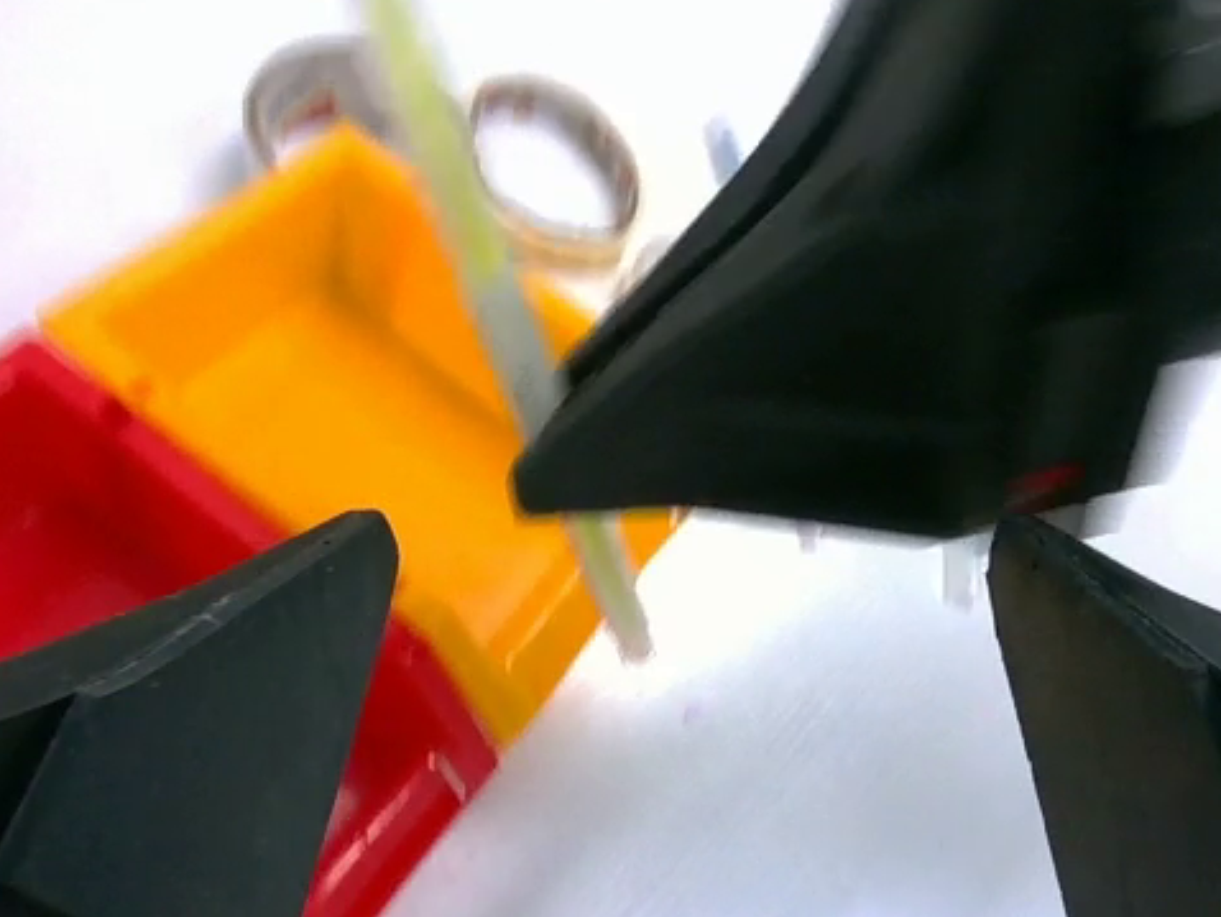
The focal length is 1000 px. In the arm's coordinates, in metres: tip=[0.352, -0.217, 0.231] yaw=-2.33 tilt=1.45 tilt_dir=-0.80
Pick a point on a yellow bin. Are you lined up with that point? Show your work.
Yellow bin: pixel (295, 341)
Going straight down, the gripper lands at: (472, 809)
Error right in the picture ≈ -0.091 m
Error up in the picture ≈ 0.162 m
Picture right, in the arm's axes = (cos(yaw), sin(yaw)) = (cos(-2.33), sin(-2.33)) = (-0.688, -0.725)
Picture up, in the arm's axes = (-sin(yaw), cos(yaw)) = (0.725, -0.688)
Move = error right · picture right + error up · picture up = -0.091 · (-0.688, -0.725) + 0.162 · (0.725, -0.688) = (0.180, -0.045) m
Target = tip + move = (0.352, -0.217) + (0.180, -0.045) = (0.532, -0.262) m
Distance to move = √(0.180² + (-0.045)²) = 0.186 m
Lined up (within 0.02 m)? 0.186 ≥ 0.02, so no
